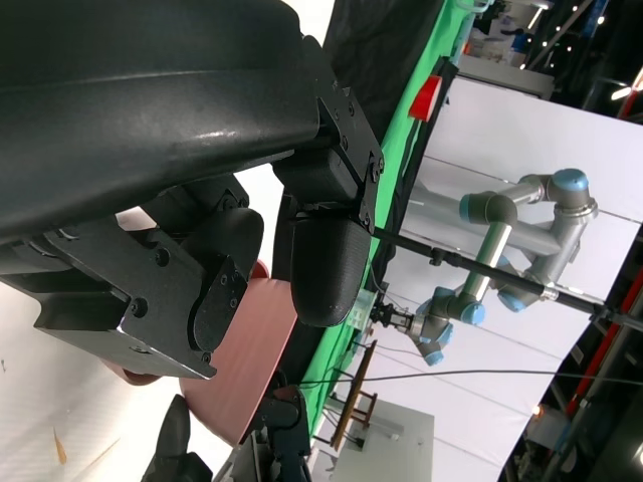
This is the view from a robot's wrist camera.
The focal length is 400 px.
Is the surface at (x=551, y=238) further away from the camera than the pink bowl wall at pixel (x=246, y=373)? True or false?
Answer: true
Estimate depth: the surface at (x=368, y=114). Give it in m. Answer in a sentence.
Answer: I'd estimate 0.86 meters.
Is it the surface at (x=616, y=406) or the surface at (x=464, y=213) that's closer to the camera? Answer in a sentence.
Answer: The surface at (x=464, y=213) sits closer.
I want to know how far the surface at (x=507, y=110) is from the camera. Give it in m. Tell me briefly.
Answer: About 1.97 meters.
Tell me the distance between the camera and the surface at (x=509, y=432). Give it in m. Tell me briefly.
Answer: Around 2.27 meters.
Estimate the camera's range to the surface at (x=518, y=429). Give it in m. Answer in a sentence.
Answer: Its depth is about 2.25 meters.
